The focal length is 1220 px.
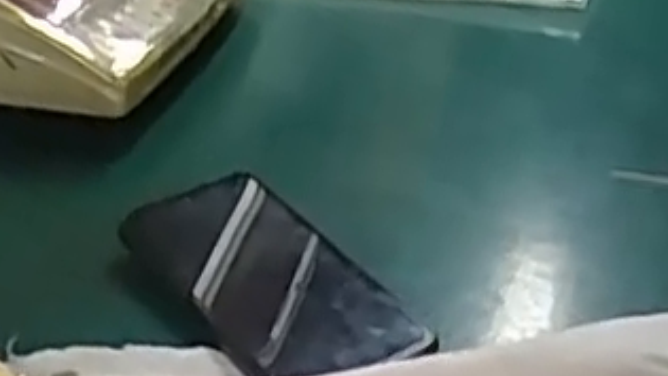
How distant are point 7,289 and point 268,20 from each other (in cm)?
27.9

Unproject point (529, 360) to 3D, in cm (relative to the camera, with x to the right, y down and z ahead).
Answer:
(7.4, 6.5, 47.3)

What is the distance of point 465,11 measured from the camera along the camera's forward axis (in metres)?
0.88

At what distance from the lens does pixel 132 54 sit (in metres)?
0.71

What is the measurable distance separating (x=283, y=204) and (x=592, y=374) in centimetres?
19.0

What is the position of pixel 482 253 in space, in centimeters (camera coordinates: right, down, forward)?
(7.5, 3.3, 62.4)

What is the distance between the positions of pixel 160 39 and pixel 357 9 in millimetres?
217

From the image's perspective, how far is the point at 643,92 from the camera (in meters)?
0.77

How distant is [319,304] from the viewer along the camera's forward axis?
0.53 metres

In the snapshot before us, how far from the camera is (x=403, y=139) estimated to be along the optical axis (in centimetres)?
69.6

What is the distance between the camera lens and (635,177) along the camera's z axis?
659 mm

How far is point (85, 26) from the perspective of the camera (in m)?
0.70

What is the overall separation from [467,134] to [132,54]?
0.20 metres

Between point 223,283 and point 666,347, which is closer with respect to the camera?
point 666,347

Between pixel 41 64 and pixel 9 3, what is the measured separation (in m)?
0.04

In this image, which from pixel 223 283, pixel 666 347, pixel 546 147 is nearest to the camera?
pixel 666 347

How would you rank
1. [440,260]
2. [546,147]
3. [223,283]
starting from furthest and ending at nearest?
[546,147]
[440,260]
[223,283]

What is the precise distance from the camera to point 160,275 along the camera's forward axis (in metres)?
0.59

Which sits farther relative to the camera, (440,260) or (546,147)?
(546,147)

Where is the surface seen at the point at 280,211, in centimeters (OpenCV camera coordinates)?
(-2.6, 1.1, 59.9)

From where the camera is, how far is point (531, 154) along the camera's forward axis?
69.9cm

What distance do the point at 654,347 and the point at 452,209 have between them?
0.621 ft
